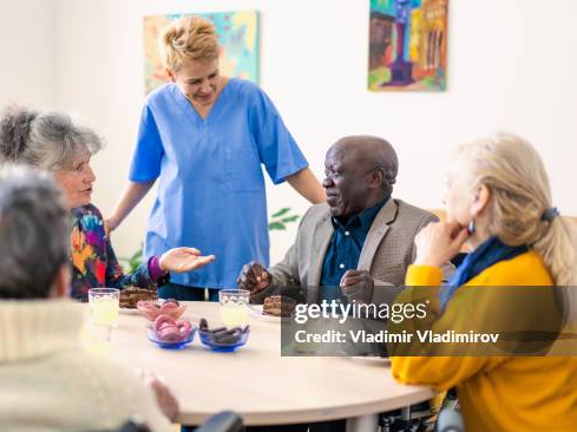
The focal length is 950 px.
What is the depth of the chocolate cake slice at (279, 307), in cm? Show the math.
Edges: (263, 303), (294, 309)
True size ≈ 8.7 cm
Apparent size = √((294 − 263)² + (309 − 303)²) = 32 px
Depth = focal length × true size ÷ apparent size = 950 × 8.7 ÷ 32 = 258.3 cm
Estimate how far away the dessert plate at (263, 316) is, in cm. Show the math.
Edges: (249, 312), (281, 318)
True size ≈ 8.9 cm
Apparent size = √((281 − 249)² + (318 − 312)²) = 33 px
Depth = focal length × true size ÷ apparent size = 950 × 8.9 ÷ 33 = 256.2 cm
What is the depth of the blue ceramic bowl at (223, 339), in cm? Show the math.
Edges: (198, 337), (249, 334)
True size ≈ 11.7 cm
Apparent size = √((249 − 198)² + (337 − 334)²) = 51 px
Depth = focal length × true size ÷ apparent size = 950 × 11.7 ÷ 51 = 217.9 cm
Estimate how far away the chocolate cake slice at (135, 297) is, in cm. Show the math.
Edges: (119, 297), (157, 297)
True size ≈ 10.6 cm
Apparent size = 157 − 119 = 38 px
Depth = focal length × true size ÷ apparent size = 950 × 10.6 ÷ 38 = 265.0 cm
